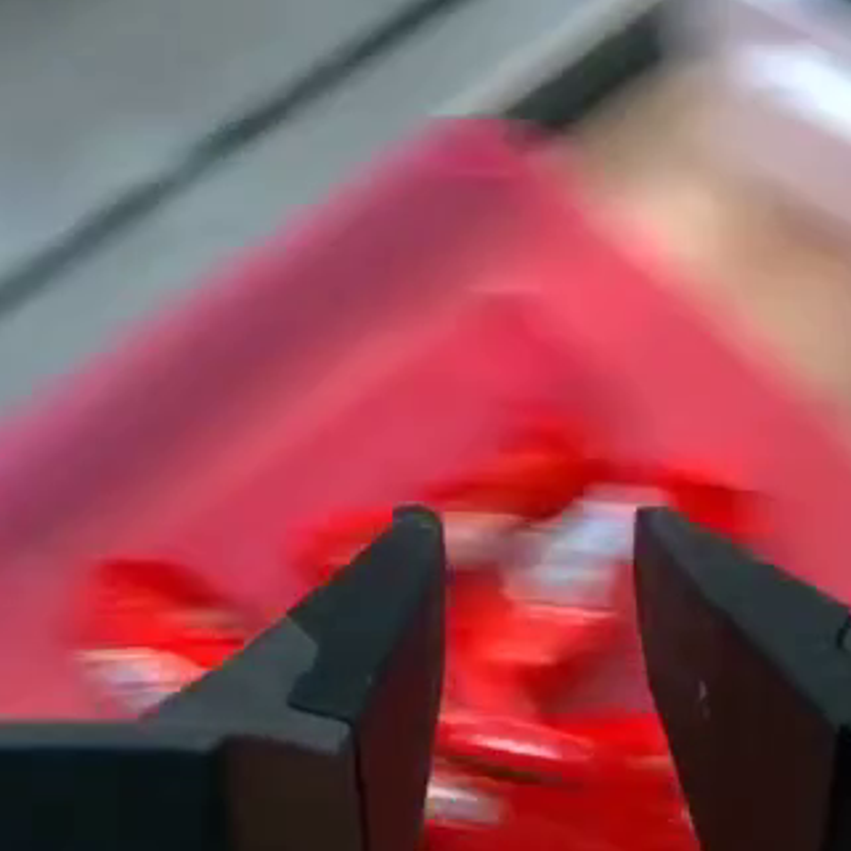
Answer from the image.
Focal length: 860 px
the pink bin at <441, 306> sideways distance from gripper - left: 1.8 cm
